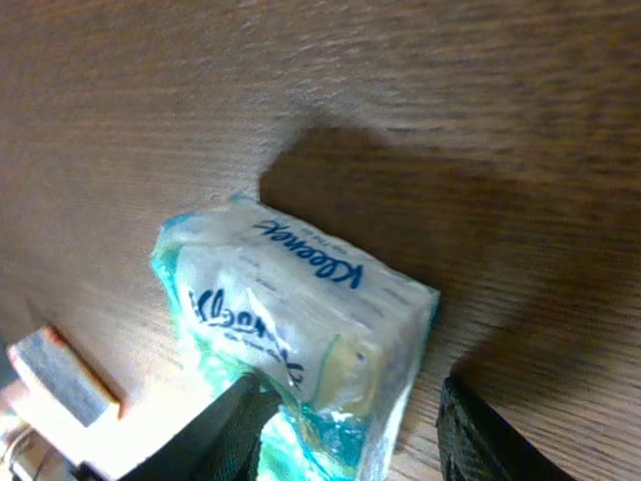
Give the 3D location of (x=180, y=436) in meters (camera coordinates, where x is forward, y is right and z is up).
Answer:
(0.068, -0.021, -0.030)

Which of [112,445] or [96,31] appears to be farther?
[112,445]

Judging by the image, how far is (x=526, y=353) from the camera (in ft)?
0.255

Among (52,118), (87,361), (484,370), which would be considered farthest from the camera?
(87,361)

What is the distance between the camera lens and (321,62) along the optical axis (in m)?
0.076

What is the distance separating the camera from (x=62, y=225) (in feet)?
0.640

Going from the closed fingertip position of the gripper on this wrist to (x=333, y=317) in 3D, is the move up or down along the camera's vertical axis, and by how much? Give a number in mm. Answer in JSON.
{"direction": "up", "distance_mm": 22}

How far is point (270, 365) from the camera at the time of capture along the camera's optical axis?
0.256ft

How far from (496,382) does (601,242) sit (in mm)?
38

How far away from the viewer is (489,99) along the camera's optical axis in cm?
6.1

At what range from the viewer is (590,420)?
0.076 meters

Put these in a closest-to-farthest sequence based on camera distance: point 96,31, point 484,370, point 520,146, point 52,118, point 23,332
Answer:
1. point 520,146
2. point 484,370
3. point 96,31
4. point 52,118
5. point 23,332

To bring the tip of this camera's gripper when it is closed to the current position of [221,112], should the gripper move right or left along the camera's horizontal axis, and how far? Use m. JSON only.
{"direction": "left", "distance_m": 0.028}

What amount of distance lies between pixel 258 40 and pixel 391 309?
0.056 m

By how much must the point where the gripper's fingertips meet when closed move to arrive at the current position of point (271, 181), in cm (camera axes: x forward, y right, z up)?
(0.4, -1.7, 4.8)

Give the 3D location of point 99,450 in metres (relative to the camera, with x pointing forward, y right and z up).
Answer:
(0.441, -0.217, -0.208)

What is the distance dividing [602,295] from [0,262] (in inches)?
13.69

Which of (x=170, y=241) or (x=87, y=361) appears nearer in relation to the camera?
(x=170, y=241)

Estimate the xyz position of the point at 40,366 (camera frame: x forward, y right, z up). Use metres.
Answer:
(0.283, -0.175, -0.079)

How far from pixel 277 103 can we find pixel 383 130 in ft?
0.080

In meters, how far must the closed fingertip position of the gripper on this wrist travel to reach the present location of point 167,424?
0.192

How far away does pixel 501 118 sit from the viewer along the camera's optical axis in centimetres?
6.1

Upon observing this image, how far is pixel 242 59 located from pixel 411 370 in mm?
71

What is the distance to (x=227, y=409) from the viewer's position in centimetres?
7.6

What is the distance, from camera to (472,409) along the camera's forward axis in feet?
0.242

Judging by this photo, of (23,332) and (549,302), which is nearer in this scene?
(549,302)

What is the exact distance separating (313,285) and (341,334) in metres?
0.011
